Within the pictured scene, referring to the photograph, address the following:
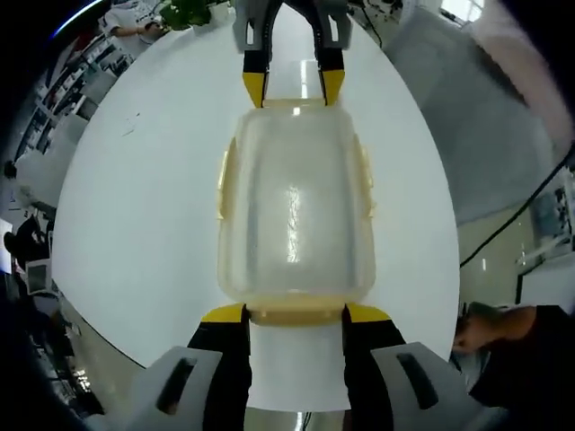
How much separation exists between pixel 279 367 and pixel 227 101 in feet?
1.25

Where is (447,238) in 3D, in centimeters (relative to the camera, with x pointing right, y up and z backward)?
(19.4, -2.9, -18.0)

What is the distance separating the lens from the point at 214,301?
0.603 ft

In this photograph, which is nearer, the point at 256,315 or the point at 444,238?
the point at 256,315

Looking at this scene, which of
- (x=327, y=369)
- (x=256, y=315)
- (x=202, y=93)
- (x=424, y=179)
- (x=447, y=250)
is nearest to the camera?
(x=256, y=315)

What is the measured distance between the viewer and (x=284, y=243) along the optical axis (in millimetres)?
170

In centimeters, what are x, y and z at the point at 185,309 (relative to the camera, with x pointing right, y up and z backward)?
(-13.0, -11.3, -18.2)

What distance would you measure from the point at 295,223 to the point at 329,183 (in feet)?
0.17

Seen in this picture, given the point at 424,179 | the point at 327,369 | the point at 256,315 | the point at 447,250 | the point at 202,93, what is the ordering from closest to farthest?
1. the point at 256,315
2. the point at 327,369
3. the point at 447,250
4. the point at 424,179
5. the point at 202,93

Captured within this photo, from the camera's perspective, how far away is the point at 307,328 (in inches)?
6.73

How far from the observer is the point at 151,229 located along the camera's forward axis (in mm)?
212

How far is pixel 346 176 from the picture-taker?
186mm

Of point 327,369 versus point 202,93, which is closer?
point 327,369

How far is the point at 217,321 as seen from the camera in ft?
0.27

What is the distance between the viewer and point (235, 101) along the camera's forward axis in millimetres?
256

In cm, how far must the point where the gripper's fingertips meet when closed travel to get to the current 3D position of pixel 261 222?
7.3

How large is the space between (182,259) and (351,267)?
0.19 meters

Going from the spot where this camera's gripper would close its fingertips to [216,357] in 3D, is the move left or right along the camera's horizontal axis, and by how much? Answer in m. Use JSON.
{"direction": "left", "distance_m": 0.028}

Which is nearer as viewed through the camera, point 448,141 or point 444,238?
point 444,238

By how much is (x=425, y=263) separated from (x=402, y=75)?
1.408 feet

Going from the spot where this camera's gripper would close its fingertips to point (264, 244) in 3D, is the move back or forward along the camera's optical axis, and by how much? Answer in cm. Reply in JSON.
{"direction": "forward", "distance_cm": 4.6}

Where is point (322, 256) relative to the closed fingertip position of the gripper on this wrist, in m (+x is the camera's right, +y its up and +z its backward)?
(0.028, 0.014, -0.042)

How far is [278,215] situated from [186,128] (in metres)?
0.23

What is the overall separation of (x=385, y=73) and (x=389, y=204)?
0.28 meters

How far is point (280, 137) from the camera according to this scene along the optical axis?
0.607ft

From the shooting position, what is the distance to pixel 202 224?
20.7 cm

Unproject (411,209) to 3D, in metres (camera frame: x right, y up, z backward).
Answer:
(0.139, 0.007, -0.194)
